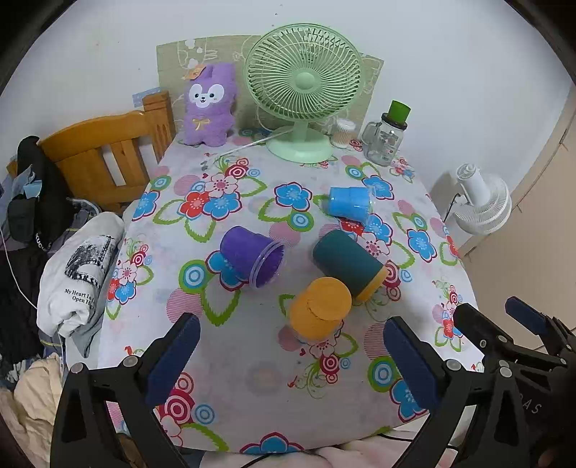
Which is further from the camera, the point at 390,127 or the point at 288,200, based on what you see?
the point at 390,127

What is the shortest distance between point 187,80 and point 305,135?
0.348 m

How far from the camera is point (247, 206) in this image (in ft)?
1.319

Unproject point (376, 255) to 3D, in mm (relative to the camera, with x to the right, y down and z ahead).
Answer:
(155, 9, 377)

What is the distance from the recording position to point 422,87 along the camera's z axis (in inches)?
17.64

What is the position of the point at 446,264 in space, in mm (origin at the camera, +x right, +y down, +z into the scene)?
(340, 30, 394)

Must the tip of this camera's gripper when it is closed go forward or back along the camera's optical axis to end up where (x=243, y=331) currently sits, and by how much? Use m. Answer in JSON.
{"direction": "forward", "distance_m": 0.151}

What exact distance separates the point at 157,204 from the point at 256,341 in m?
0.323

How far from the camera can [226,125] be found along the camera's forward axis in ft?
1.544

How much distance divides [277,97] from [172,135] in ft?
1.199

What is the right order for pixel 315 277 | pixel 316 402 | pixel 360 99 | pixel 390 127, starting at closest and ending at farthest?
1. pixel 316 402
2. pixel 315 277
3. pixel 390 127
4. pixel 360 99

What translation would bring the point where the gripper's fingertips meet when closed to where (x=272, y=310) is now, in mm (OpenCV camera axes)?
(-25, 49, 173)

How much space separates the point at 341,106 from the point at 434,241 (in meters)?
0.353

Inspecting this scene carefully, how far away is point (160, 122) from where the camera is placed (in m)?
0.452

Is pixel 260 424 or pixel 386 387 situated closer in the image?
pixel 260 424

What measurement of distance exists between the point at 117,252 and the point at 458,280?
2.786ft

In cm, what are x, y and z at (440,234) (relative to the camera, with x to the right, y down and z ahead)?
(36.1, -3.8, 44.1)

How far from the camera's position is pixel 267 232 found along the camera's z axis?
375mm

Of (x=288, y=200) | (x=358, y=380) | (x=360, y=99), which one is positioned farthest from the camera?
(x=360, y=99)

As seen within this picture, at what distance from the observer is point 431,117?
1.758ft

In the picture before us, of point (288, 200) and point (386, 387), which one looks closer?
point (386, 387)

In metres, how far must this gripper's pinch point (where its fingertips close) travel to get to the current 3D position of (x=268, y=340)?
0.174

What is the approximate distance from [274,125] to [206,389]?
64.3 cm

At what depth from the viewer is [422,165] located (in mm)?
715

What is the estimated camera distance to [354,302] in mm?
325

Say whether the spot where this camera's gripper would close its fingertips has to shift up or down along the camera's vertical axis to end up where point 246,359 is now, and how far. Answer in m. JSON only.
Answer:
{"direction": "down", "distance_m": 0.108}

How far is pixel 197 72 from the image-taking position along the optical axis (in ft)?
1.220
